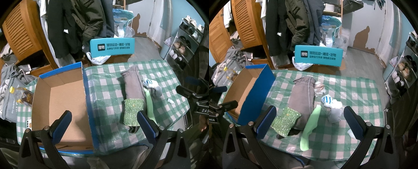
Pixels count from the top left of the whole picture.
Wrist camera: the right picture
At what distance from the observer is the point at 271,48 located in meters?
0.587

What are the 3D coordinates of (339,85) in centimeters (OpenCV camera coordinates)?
(14.5, 0.7, 39.0)

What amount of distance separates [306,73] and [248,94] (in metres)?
0.307

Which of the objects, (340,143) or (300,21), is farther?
(300,21)

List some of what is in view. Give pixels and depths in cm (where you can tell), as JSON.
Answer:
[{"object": "empty blue cardboard box", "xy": [256, 91], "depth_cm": 28.1}, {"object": "grey sock", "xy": [335, 114], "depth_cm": 27.2}, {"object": "small white tube", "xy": [351, 134]}, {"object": "sparkly green cloth", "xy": [286, 120], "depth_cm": 24.8}, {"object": "crumpled plastic wrapper", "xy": [319, 88], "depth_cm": 36.4}, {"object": "teal box", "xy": [318, 56], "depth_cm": 53.7}]

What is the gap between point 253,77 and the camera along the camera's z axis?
1.516 ft

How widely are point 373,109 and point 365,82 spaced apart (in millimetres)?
158

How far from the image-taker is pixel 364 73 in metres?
0.949

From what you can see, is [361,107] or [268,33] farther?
[268,33]

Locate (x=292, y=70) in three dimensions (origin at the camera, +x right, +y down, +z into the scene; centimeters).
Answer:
(-10.1, -7.6, 45.1)

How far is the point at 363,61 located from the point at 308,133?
138.2cm

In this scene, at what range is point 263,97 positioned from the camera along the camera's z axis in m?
0.331

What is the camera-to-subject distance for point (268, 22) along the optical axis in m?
0.441

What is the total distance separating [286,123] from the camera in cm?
24.0

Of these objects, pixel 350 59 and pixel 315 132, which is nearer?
pixel 315 132

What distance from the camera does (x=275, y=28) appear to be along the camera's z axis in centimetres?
48.9

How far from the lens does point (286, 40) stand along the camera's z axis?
559 millimetres

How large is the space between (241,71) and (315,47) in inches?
20.26
